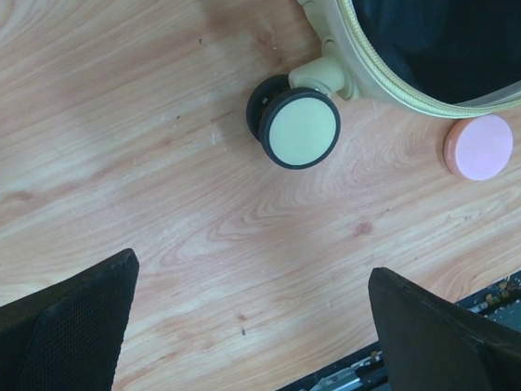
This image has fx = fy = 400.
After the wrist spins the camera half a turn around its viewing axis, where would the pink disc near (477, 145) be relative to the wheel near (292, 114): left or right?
left
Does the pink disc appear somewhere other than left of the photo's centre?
yes
